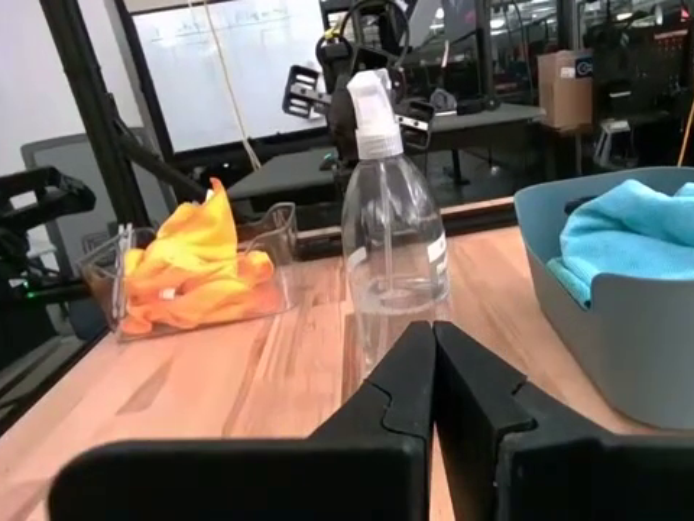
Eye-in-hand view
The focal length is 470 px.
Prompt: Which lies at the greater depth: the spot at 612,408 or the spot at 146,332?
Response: The spot at 146,332.

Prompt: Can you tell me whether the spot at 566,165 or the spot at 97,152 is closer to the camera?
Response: The spot at 97,152.

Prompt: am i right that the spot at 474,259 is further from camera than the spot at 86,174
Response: No.

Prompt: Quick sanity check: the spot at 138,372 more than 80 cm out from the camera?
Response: No.

